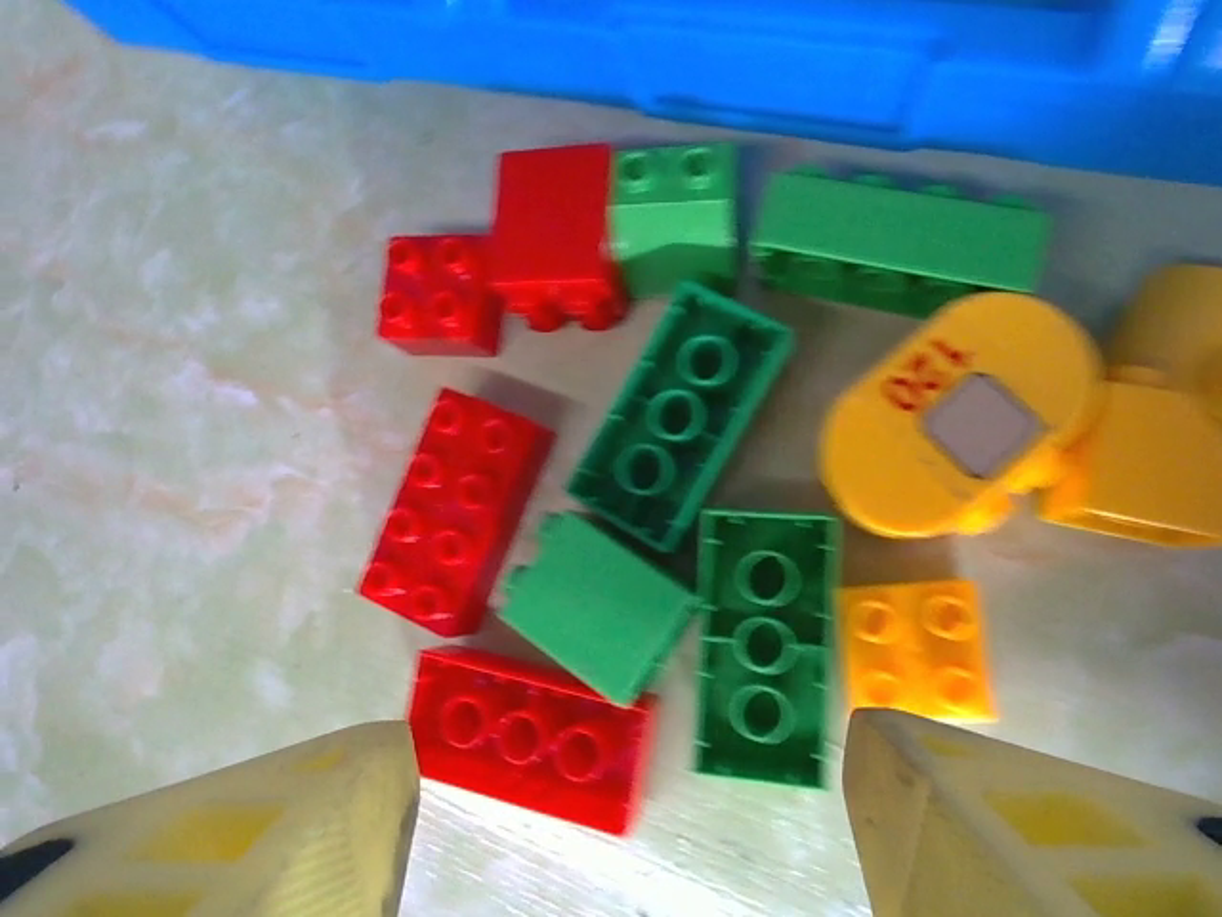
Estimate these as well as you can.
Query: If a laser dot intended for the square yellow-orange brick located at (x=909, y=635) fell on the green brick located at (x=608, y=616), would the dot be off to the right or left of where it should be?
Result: Left.
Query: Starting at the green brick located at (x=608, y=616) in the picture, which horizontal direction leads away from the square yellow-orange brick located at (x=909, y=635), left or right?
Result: Left.
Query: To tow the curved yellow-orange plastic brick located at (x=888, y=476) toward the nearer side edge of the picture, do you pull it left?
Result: No.
